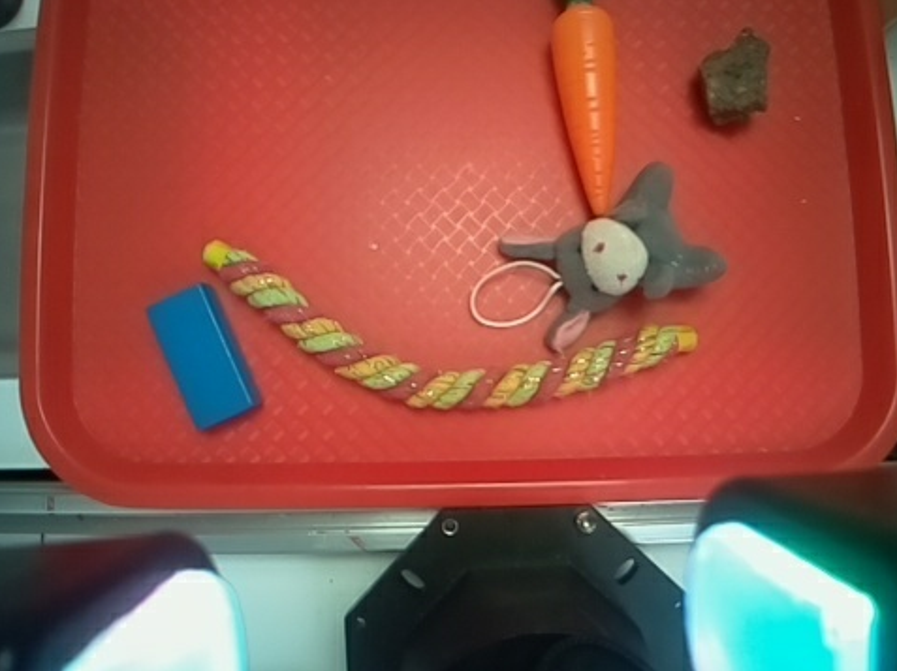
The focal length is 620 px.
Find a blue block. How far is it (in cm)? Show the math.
Position in the image: (202, 358)
Edge pixels: (176, 294), (232, 420)
Size in the image = sqrt((232 - 176)^2 + (420 - 294)^2) = 138 px
Physical size: about 6.3 cm
Depth = focal length * physical size / size in the image = 620 * 6.3 / 138 = 28.3 cm
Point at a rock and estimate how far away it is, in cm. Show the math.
Position in the image: (736, 81)
Edge pixels: (735, 38), (735, 123)
Size in the image = 123 - 38 = 85 px
Physical size: about 3.7 cm
Depth = focal length * physical size / size in the image = 620 * 3.7 / 85 = 27.0 cm
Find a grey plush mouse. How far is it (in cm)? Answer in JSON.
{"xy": [625, 254], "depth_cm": 25.4}
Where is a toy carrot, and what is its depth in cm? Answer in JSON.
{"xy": [585, 81], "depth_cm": 27.7}
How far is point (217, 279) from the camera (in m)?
0.29
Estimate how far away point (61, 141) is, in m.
0.29
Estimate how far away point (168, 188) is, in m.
0.29
